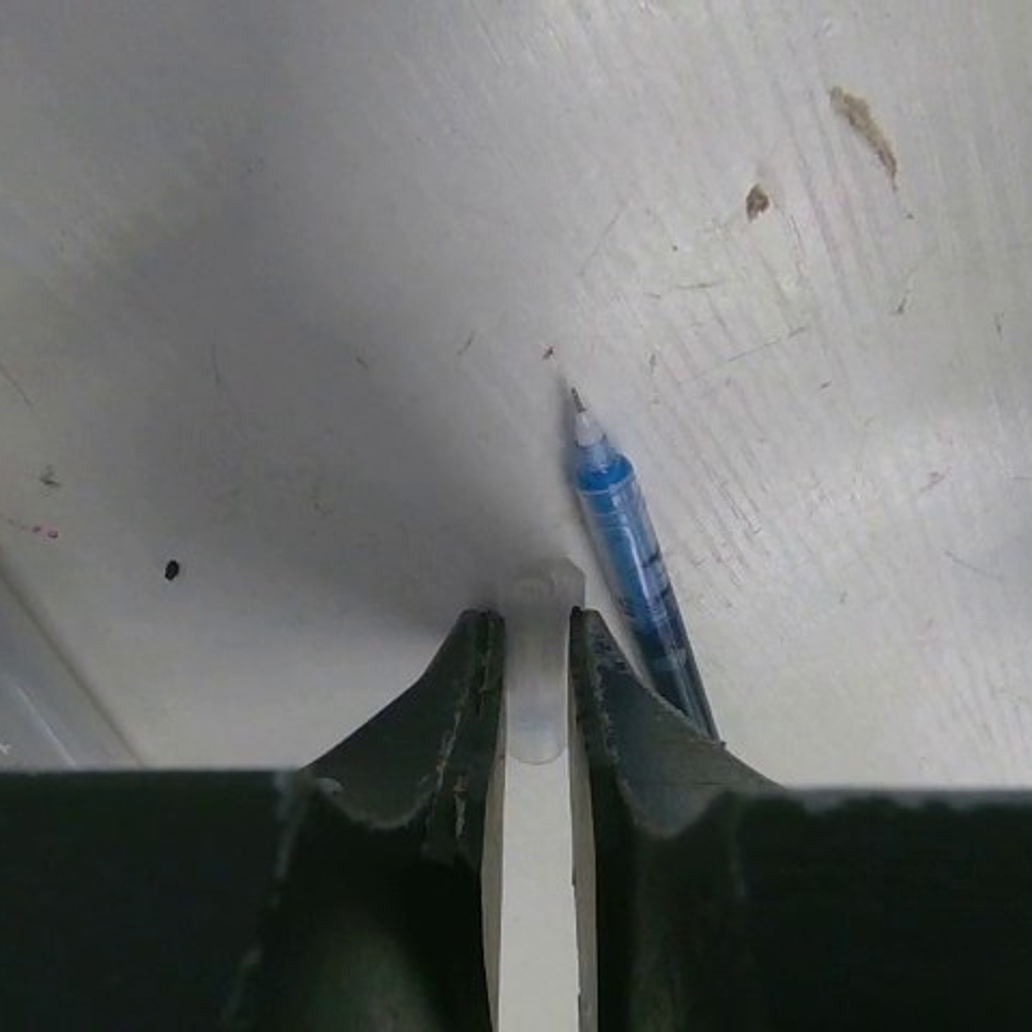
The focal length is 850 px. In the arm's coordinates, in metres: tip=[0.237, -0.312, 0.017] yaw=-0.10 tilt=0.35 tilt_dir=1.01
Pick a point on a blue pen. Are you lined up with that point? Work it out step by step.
Blue pen: pixel (613, 504)
Spot straight below the gripper: (539, 617)
Gap right in the image ≈ 0.010 m
Gap up in the image ≈ 0.026 m
Image right, in the arm's axes = (cos(yaw), sin(yaw)) = (cos(-0.10), sin(-0.10)) = (0.995, -0.100)
Image up, in the arm's axes = (-sin(yaw), cos(yaw)) = (0.100, 0.995)
Move = gap right × image right + gap up × image up = 0.010 × (0.995, -0.100) + 0.026 × (0.100, 0.995) = (0.013, 0.025) m
New position = tip + move = (0.237, -0.312) + (0.013, 0.025) = (0.250, -0.287) m
Length of the move = √(0.013² + 0.025²) = 0.028 m
Lined up (within 0.02 m)? 0.028 ≥ 0.02, so no
